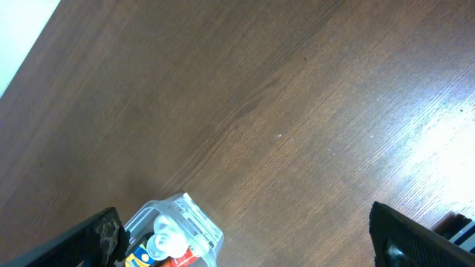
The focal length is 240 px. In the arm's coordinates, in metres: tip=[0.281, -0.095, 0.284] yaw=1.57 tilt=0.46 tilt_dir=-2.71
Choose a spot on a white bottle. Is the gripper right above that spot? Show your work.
White bottle: at (167, 244)
Spot straight below the gripper: (274, 151)
Gap right in the image ≈ -0.152 m
Gap up in the image ≈ -0.134 m
Image right, in the arm's axes = (cos(yaw), sin(yaw)) = (cos(1.57), sin(1.57)) = (0.001, 1.000)
Image up, in the arm's axes = (-sin(yaw), cos(yaw)) = (-1.000, 0.001)
Move = gap right * image right + gap up * image up = -0.152 * (0.001, 1.000) + (-0.134) * (-1.000, 0.001) = (0.134, -0.152) m
New position = tip + move = (0.281, -0.095) + (0.134, -0.152) = (0.415, -0.247) m
Length of the move = sqrt(0.134^2 + (-0.152)^2) = 0.203 m
Lined up (within 0.02 m)? 0.203 >= 0.02, so no
